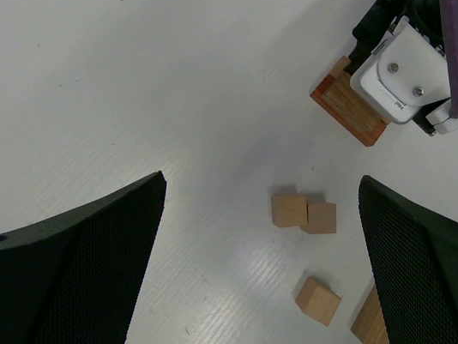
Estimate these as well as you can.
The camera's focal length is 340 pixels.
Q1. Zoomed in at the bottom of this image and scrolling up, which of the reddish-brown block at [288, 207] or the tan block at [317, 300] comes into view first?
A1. the tan block

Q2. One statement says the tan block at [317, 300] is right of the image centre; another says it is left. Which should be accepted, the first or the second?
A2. the first

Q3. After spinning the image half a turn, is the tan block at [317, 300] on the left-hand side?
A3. yes

